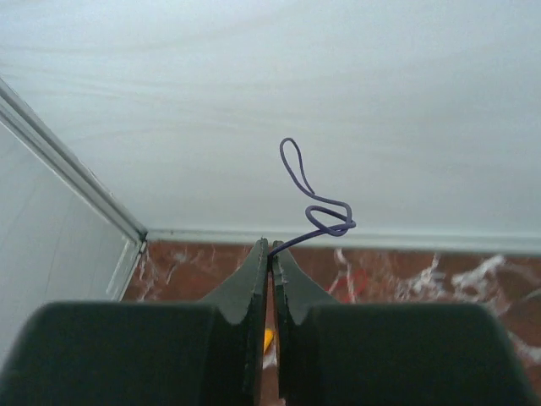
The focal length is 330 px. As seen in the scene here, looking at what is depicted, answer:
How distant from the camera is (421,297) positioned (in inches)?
20.23

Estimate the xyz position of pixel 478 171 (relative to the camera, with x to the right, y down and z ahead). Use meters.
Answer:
(0.273, -0.043, 0.433)

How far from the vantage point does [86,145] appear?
0.541m

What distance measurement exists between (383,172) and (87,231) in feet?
1.785

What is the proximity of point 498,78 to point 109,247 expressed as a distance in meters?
0.695

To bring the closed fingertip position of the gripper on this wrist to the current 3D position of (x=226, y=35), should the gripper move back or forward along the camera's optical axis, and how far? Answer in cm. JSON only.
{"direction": "forward", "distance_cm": 19.9}

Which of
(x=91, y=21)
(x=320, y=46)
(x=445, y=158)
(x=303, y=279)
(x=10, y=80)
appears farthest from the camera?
(x=10, y=80)

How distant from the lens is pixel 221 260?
2.106 feet

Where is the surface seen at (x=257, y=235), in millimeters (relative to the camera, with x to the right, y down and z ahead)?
(-28, 62, 656)

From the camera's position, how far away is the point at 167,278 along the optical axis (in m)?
0.646

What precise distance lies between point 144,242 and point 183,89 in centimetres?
41.5

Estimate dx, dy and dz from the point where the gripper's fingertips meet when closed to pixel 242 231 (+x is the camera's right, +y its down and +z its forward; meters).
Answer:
(-0.053, 0.037, 0.515)

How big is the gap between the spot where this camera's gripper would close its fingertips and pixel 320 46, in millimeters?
268

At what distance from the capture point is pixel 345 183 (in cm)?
50.3

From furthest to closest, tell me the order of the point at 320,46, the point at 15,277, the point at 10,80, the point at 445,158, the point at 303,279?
the point at 15,277 → the point at 10,80 → the point at 445,158 → the point at 320,46 → the point at 303,279

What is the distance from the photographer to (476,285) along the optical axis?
505 mm

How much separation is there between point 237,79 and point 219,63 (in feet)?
0.088

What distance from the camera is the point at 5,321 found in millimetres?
486

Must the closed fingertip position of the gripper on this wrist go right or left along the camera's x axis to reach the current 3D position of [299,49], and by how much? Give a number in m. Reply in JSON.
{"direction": "right", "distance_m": 0.036}

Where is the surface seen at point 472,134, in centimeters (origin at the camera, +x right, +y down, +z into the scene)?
(23.9, -8.2, 38.8)

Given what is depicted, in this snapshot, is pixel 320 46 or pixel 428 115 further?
pixel 428 115

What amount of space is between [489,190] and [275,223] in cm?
34.5

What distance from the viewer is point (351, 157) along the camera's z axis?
45.7 cm

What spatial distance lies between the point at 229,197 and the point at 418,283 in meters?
0.344

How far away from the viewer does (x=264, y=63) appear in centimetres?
36.7

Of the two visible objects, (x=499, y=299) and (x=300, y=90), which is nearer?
(x=300, y=90)

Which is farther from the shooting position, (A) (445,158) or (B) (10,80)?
(B) (10,80)
